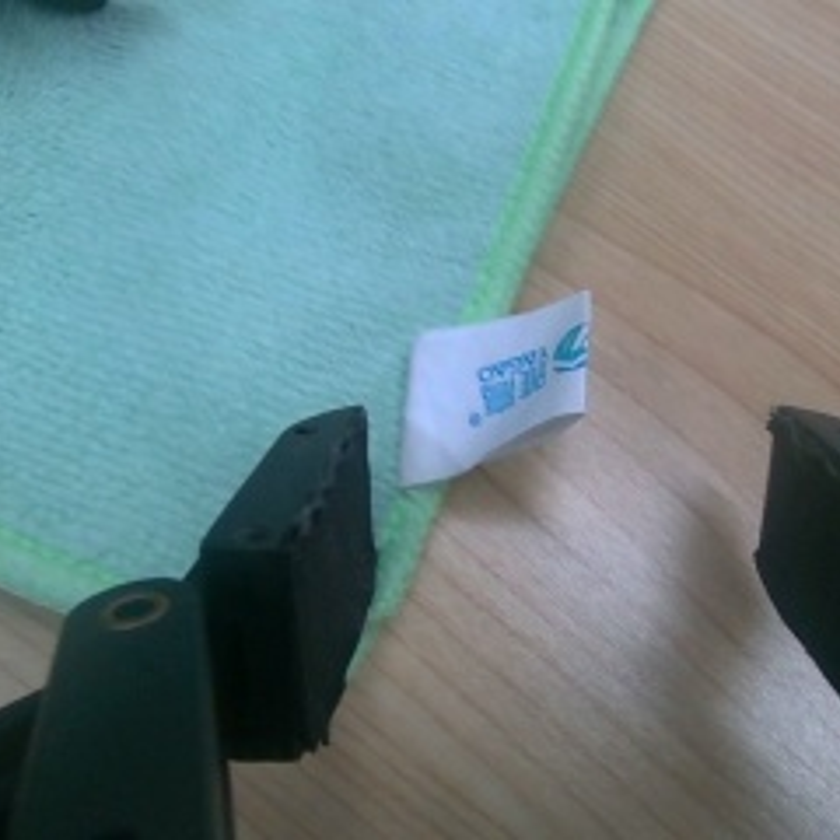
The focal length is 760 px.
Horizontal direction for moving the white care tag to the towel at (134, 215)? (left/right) left
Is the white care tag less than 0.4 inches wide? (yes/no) no
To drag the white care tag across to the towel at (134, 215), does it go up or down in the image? up
